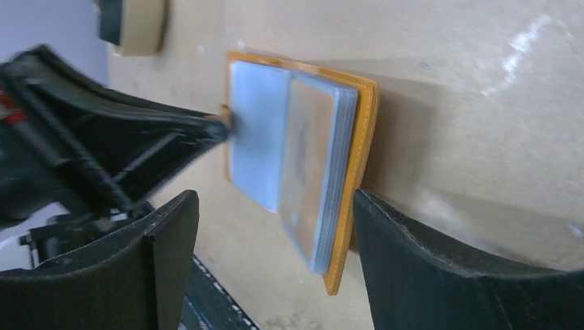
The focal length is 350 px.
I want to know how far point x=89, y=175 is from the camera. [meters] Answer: ~0.194 m.
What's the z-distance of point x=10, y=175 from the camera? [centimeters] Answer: ~17.7 cm.
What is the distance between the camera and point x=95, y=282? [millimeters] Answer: ~65 mm.
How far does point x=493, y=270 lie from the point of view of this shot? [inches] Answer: ~2.6 in.
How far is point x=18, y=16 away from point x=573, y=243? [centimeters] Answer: ~75.4 cm.
